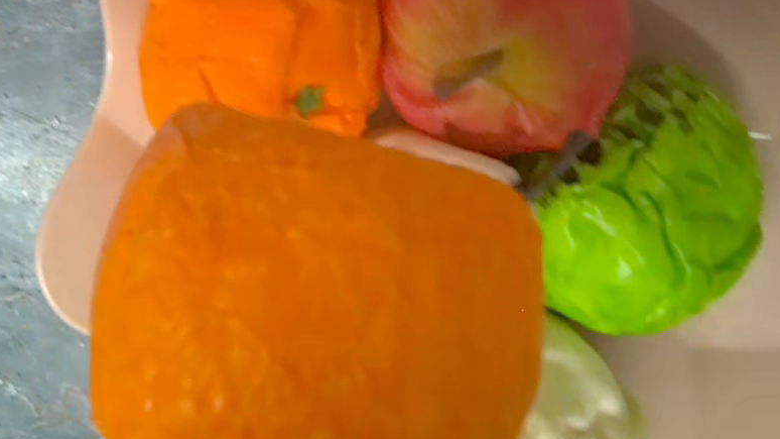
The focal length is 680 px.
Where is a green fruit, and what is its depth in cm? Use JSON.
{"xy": [651, 213], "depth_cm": 17.0}
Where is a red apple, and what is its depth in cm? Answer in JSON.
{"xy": [504, 3], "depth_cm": 15.2}
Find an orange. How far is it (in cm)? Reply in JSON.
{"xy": [315, 302], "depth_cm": 7.1}
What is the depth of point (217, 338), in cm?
7.0
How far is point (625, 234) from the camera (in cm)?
17.0
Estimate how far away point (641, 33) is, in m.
0.210
